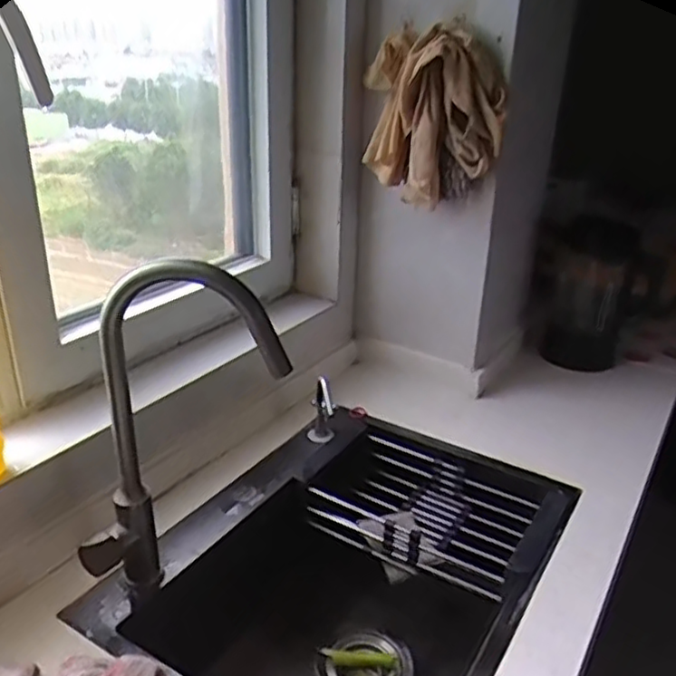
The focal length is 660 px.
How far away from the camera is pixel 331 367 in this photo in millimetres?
1385

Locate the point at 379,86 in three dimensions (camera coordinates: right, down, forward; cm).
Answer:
(6.8, -41.5, 109.6)

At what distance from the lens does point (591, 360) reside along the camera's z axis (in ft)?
4.73

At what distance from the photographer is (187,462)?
1.07 metres

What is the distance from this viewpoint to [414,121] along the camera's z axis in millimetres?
1065

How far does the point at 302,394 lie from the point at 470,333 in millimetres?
372

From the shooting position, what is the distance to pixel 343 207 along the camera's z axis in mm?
1282

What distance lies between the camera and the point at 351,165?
1.24 meters

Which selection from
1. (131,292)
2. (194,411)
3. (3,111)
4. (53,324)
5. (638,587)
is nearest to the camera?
(131,292)

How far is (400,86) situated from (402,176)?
5.65 inches

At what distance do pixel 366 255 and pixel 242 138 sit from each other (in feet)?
1.06

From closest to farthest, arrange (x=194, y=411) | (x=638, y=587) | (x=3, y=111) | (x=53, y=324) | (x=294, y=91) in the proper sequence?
(x=3, y=111), (x=53, y=324), (x=194, y=411), (x=294, y=91), (x=638, y=587)

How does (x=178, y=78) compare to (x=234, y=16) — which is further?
(x=178, y=78)

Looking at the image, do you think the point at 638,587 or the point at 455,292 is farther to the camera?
the point at 638,587

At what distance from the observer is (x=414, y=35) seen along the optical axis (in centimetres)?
102.1

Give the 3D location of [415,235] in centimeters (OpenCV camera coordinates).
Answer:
(14.2, -18.9, 122.1)

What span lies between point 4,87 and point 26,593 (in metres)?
0.60

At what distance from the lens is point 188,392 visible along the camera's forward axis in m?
1.08

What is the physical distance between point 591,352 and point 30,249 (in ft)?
3.64

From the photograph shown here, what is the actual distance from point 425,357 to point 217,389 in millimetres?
430

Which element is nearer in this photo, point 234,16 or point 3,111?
point 3,111

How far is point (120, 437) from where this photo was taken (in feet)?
2.42

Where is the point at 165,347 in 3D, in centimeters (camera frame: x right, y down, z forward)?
(-29.5, 1.6, 113.7)
